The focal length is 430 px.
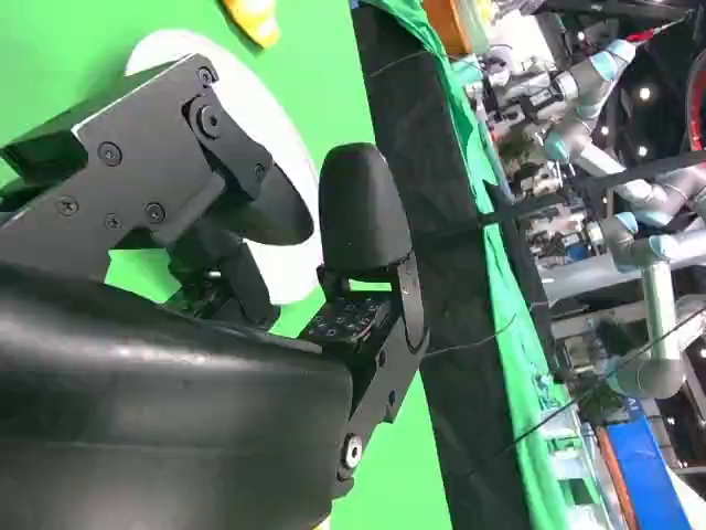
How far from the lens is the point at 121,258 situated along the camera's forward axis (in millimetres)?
242

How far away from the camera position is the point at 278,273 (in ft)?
1.131

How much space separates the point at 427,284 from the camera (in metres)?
1.032

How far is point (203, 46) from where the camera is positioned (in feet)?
1.119
